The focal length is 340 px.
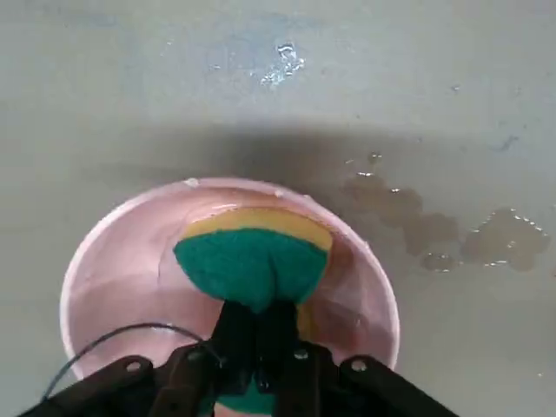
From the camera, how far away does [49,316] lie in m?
0.199

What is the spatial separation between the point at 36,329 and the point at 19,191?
0.283 ft

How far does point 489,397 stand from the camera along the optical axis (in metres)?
0.204

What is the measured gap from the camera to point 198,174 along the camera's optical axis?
0.171 metres

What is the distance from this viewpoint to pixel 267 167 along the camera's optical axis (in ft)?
0.554

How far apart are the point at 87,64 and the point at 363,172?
14.2 cm

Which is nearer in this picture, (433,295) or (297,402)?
(297,402)

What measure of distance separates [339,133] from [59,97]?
5.41 inches

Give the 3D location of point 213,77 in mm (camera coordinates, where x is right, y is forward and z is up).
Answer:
(-32, 157, 63)

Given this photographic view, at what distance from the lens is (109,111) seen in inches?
6.44

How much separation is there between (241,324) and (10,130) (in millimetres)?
154

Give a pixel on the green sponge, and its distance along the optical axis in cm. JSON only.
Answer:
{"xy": [248, 261], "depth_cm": 13.7}

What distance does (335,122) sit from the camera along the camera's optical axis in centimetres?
16.1

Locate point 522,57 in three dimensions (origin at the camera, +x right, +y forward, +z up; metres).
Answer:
(0.109, 0.150, 0.070)

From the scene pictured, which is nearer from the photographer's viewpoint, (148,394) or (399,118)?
(148,394)

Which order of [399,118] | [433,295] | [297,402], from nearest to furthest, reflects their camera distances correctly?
[297,402] < [399,118] < [433,295]

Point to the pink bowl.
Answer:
(91, 261)

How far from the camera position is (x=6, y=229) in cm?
18.3

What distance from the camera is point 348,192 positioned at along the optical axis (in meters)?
0.171
